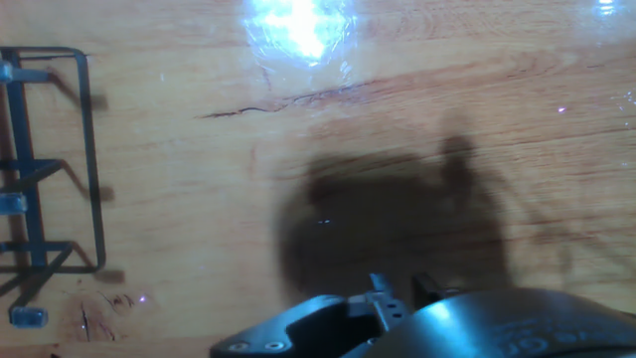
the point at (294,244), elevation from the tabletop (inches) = 0
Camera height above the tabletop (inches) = 16
